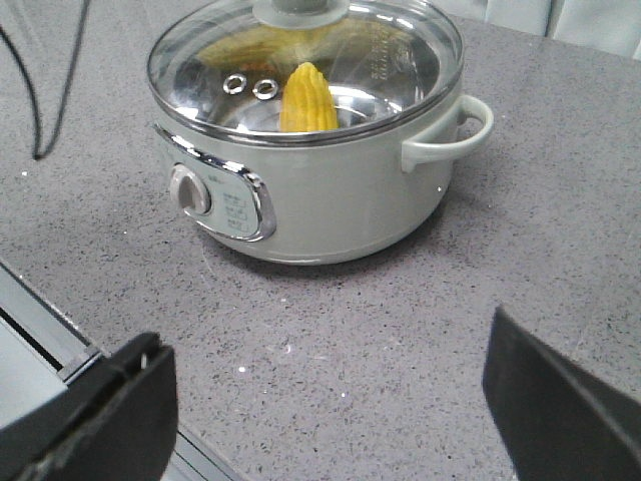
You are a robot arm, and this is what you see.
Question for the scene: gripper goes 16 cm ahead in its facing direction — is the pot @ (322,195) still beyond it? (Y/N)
Y
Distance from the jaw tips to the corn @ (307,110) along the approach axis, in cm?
31.5 cm
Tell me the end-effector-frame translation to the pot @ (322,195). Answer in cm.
0.2 cm left; 2.4 cm down; 21.8 cm forward
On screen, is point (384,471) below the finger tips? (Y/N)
Y
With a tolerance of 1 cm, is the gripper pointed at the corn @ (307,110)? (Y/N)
N
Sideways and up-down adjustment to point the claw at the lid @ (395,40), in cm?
6.3 cm right; 7.3 cm up
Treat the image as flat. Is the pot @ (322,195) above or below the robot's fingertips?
above
